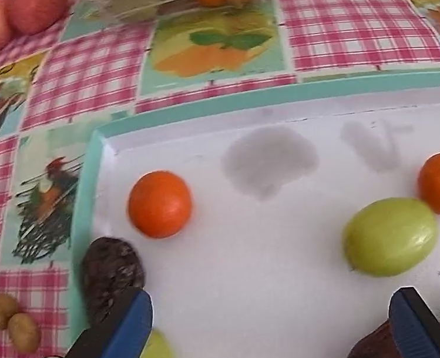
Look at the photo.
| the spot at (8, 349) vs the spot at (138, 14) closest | The spot at (8, 349). |
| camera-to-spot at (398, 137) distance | 21.0 cm. |
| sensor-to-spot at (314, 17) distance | 27.9 cm. |
